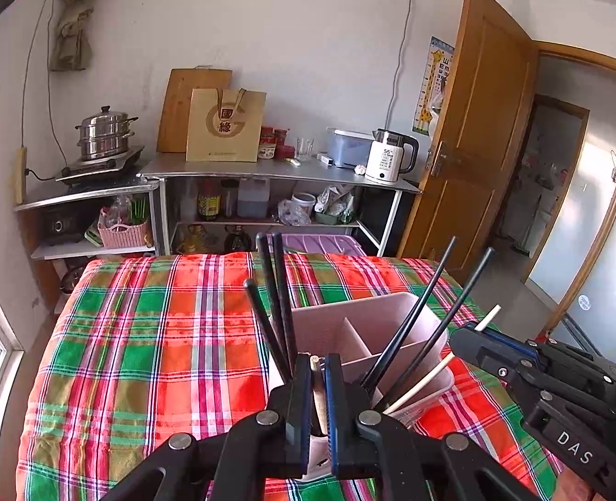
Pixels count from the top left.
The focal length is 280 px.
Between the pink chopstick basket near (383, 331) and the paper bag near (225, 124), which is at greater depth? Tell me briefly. The paper bag.
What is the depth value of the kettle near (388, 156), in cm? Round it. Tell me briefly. 111 cm from the camera.
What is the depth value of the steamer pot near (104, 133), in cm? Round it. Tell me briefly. Approximately 85 cm.
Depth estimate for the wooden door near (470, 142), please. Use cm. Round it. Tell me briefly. Estimated at 120 cm.
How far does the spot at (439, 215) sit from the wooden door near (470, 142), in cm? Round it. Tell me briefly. Straight line: 44 cm.
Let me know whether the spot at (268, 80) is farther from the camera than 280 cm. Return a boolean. False
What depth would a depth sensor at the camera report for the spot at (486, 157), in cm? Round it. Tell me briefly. The camera is 129 cm from the spot at (486, 157).
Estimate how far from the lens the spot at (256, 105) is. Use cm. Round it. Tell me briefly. About 105 cm.
